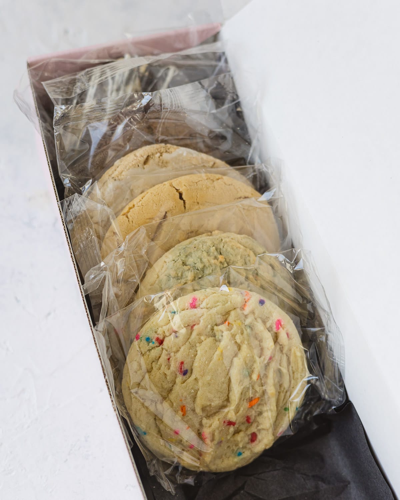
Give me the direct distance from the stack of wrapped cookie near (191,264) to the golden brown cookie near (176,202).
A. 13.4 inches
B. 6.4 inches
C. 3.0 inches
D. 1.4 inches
D
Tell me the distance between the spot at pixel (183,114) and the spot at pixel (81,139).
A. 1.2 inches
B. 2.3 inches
B
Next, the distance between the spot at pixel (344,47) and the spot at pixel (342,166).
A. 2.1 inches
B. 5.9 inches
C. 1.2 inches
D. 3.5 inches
A
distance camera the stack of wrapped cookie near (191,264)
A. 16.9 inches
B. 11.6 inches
B
